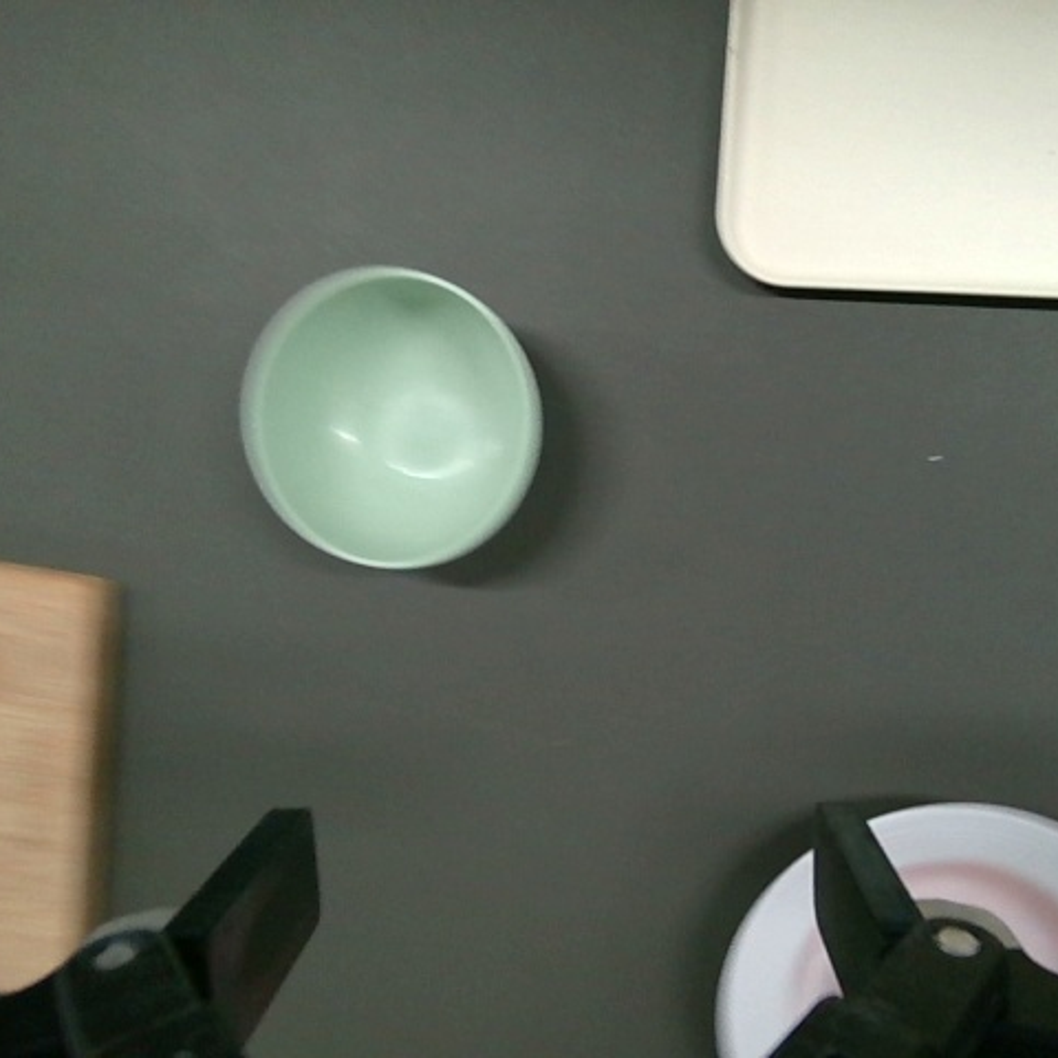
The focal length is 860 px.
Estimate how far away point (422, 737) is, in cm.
45.6
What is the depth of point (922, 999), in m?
0.093
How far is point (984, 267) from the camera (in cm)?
40.5
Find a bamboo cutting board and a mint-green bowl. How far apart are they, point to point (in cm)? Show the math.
Bamboo cutting board: pixel (9, 640), depth ≈ 45.3 cm
Mint-green bowl: pixel (391, 406), depth ≈ 43.4 cm
Gap in the image plane ≈ 24.3 cm
Depth gap = 45.3 − 43.4 = 1.9 cm
Total distance = √(gap in the image plane² + depth gap²) = √(24.3² + 1.9²) = 24.4 cm
